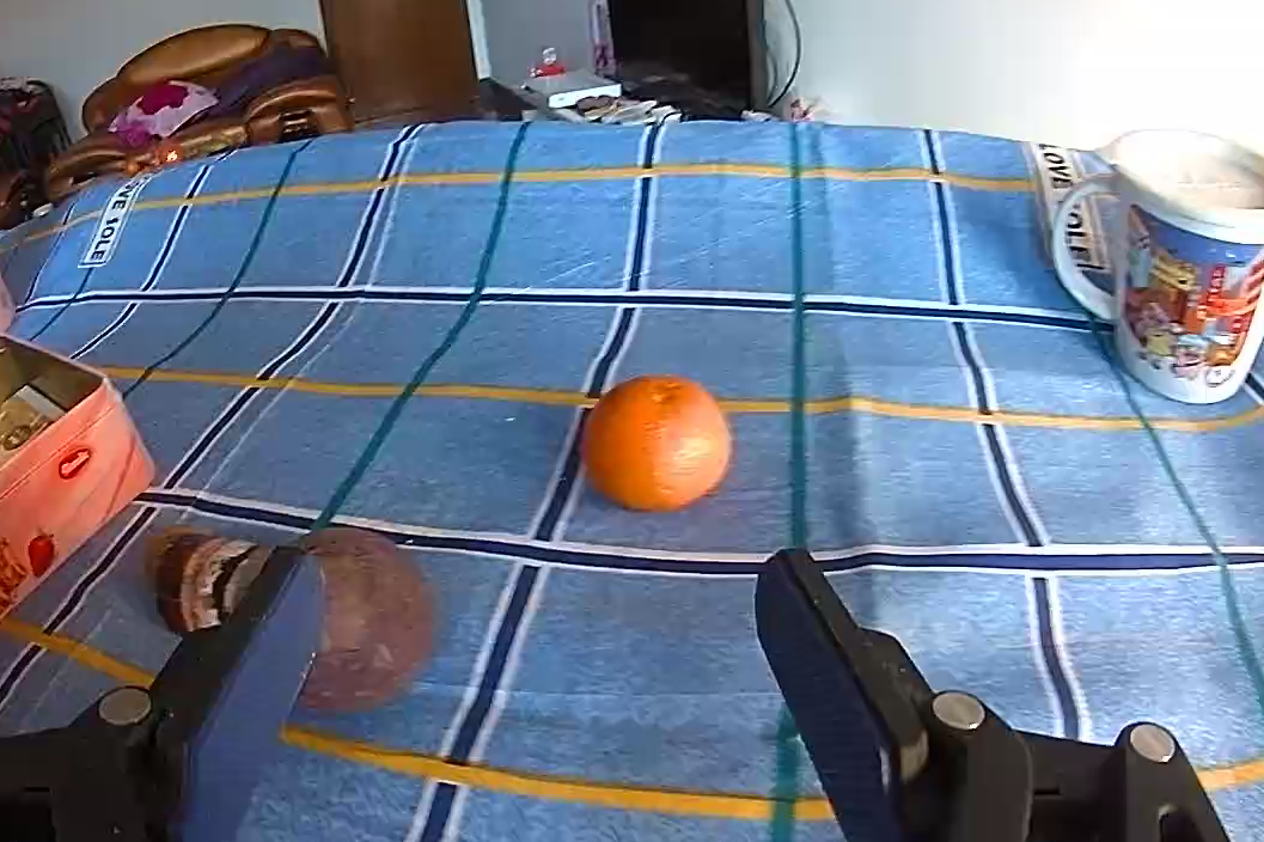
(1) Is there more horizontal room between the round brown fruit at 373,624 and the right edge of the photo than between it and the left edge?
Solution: yes
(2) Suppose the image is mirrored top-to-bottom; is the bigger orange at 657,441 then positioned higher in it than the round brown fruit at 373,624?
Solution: no
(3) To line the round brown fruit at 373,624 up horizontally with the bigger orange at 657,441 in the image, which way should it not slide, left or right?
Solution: left
